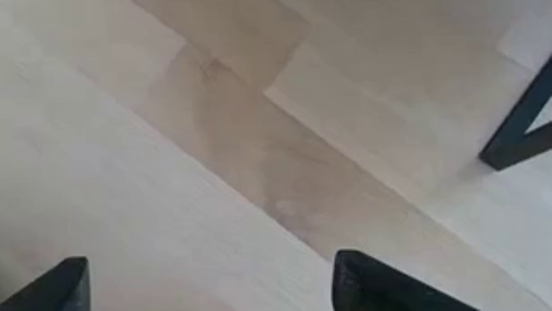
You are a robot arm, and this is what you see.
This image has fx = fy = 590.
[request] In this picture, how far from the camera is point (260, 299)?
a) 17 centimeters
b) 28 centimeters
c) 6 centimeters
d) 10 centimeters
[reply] b
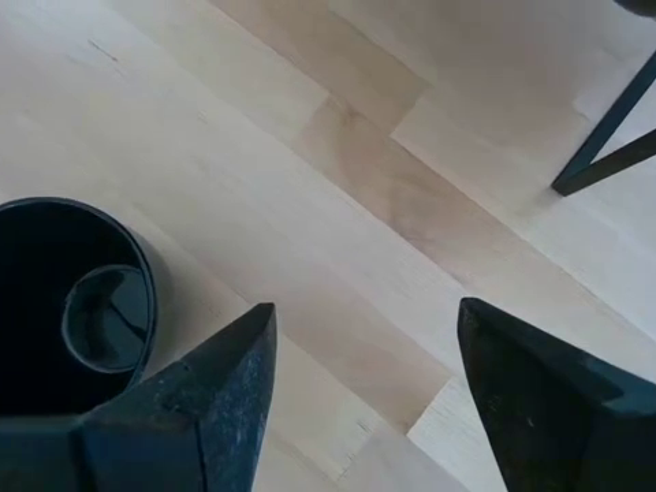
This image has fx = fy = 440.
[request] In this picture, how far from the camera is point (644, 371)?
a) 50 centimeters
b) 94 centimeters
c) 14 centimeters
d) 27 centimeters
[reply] d
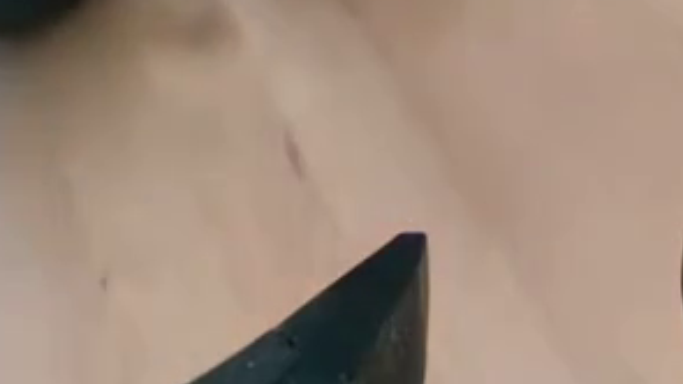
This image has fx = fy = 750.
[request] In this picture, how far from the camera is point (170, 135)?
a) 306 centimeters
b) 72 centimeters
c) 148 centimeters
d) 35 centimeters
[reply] d
